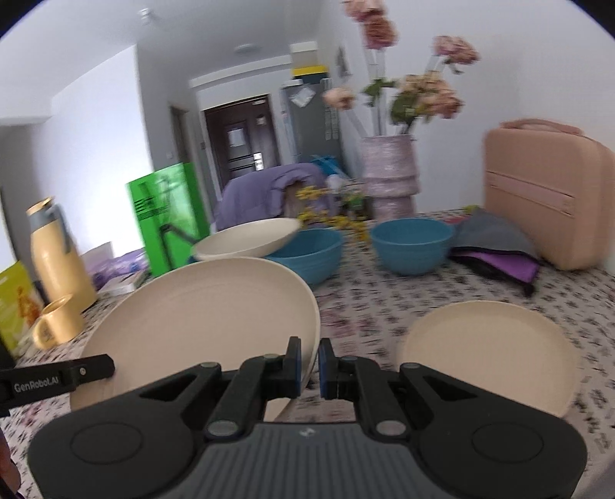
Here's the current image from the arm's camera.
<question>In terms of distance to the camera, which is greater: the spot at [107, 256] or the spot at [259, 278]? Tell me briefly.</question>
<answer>The spot at [107, 256] is further.</answer>
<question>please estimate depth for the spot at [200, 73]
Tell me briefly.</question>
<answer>About 133.8 inches from the camera.</answer>
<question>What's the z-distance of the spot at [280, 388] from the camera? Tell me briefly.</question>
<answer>About 3.5 inches.</answer>
